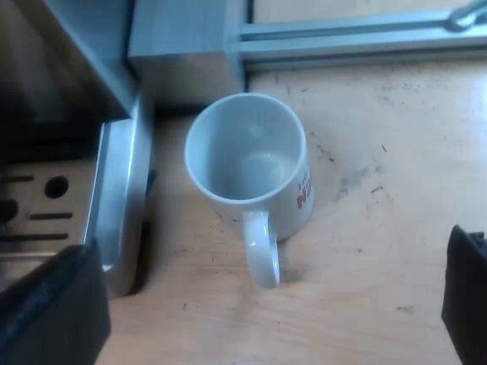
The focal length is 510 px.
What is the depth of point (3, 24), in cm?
31.3
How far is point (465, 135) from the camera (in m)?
0.421
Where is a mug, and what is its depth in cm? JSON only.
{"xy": [245, 145], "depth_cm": 40.1}
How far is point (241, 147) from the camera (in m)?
0.403
